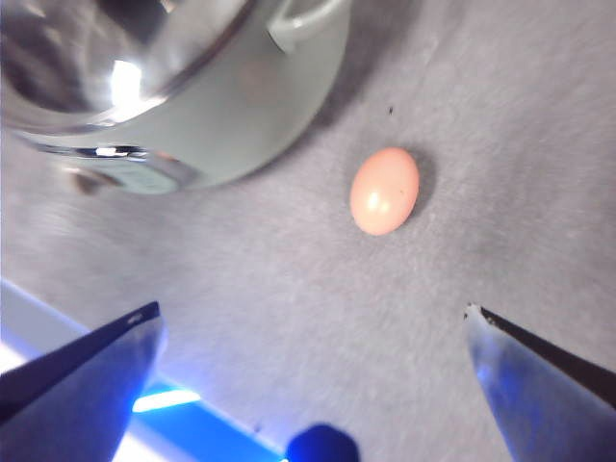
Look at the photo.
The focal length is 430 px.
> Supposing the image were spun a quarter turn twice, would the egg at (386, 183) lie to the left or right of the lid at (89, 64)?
Left
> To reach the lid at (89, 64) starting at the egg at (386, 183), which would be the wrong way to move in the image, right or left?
Right
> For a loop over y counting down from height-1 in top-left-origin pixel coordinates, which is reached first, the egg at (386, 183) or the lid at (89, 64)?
The egg
